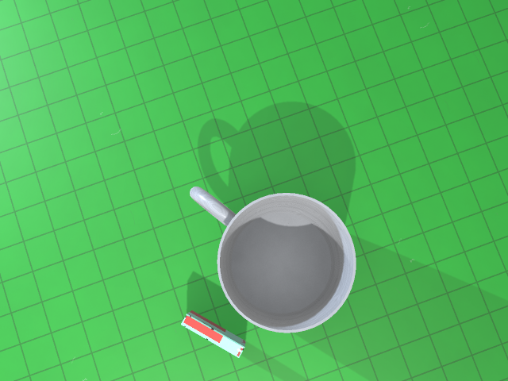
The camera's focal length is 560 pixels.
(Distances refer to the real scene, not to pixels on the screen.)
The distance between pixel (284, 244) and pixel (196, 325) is 9.8 centimeters.
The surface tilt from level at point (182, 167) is 0°.
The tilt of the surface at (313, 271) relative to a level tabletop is 0°.
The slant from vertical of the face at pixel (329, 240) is 7°.
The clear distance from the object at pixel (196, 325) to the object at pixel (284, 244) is 2.3 centimeters.
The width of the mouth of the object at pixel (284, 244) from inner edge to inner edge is 9.1 centimeters.
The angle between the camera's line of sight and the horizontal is 82°.
